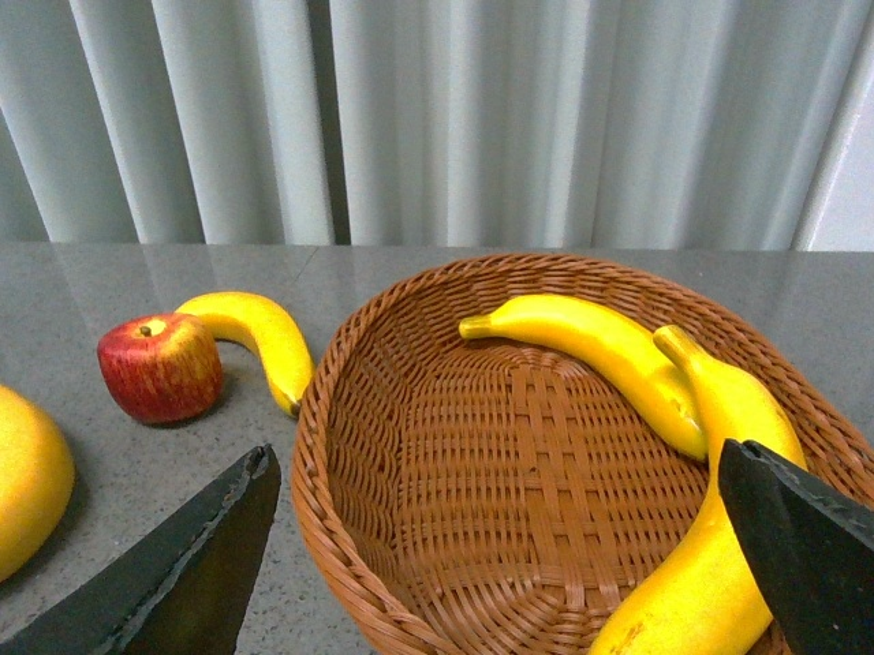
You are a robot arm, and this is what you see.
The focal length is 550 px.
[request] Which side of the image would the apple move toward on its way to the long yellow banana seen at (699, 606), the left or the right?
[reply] right
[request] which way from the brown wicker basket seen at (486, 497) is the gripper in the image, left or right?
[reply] left
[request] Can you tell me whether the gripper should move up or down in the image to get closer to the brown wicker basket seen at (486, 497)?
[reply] down
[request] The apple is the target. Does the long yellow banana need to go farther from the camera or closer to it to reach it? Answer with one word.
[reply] farther
